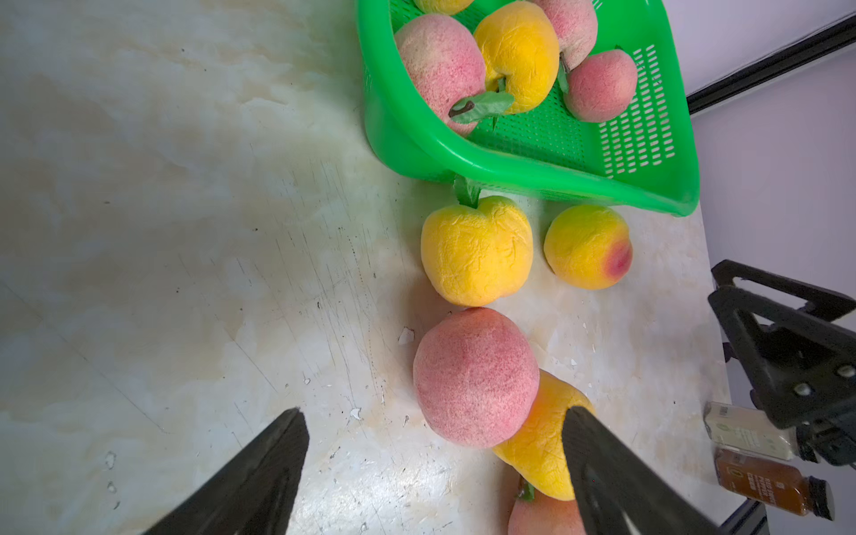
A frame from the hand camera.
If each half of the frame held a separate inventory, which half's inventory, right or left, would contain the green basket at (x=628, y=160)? right
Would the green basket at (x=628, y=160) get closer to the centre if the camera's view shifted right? yes
